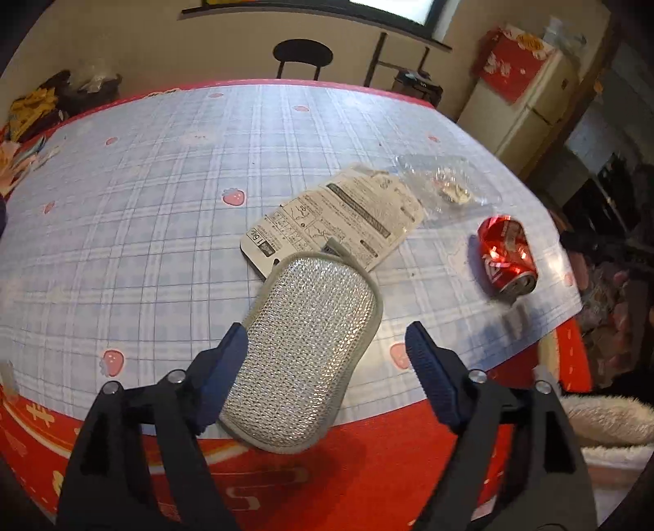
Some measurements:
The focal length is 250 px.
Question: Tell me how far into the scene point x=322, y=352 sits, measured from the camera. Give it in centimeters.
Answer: Depth: 16.7 centimeters.

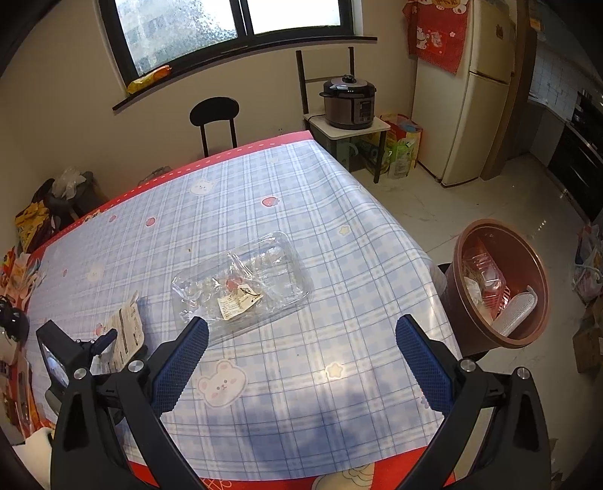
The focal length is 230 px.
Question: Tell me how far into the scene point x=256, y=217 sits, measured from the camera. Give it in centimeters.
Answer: Depth: 37.5 centimeters.

